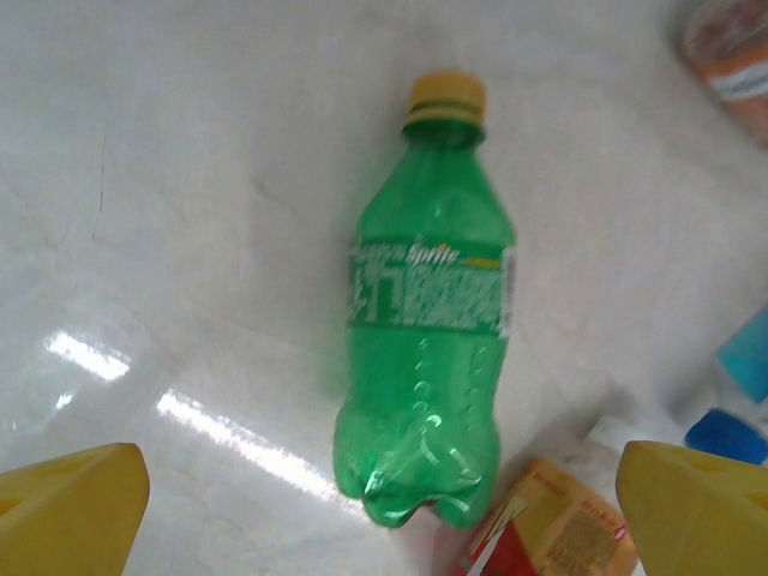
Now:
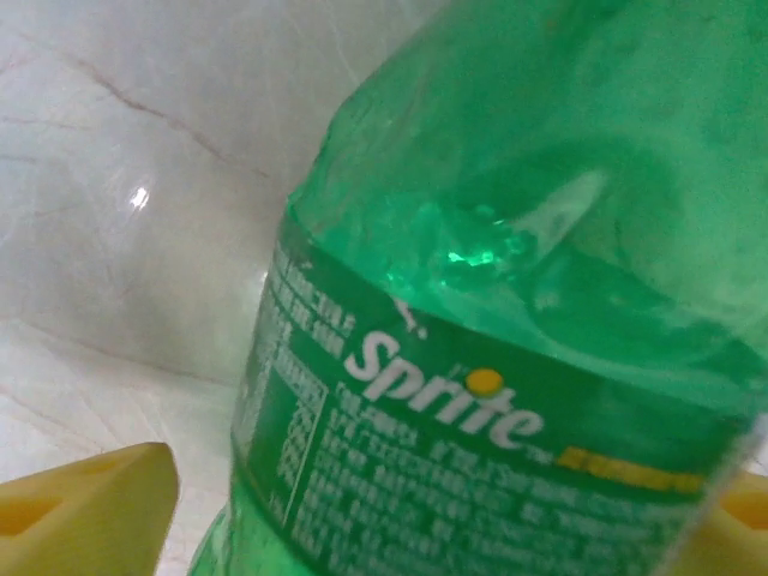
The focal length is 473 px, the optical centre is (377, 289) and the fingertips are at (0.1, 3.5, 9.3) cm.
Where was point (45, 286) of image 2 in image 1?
[203, 278]
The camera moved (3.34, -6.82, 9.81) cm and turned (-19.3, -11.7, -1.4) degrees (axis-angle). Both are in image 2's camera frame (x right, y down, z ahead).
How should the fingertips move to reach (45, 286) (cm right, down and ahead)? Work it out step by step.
In image 1: (203, 278)
Lens distortion: small
Corrected for the turn = (203, 278) rotated by (19.3, 11.7, 1.4) degrees = (302, 112)
Parallax in x = 302 - 45 = 257 px
Pixels from centre = 302 - 377 = -75 px
Depth = (focal length · move right - pixels from centre · move ahead) / parallax = (473 · 3.34 - (-75) · 9.81) / 257 = (1579.82 - (-735.75)) / 257 = 2315.57 / 257 = 9.0 cm
Right of the camera = (x - centre x) · depth / focal length = (45 - 377) · 9.0 / 473 = -6.3 cm
Down from the camera = (y - centre y) · depth / focal length = (286 - 289) · 9.0 / 473 = -0.1 cm
From the fingertips = (right, down, depth) - fingertips = (-6.3, -0.1, 9.0) - (0.1, 3.5, 9.3) = (-6.4, -3.6, -0.3) cm
If I closed now, would that point be between the fingertips? no
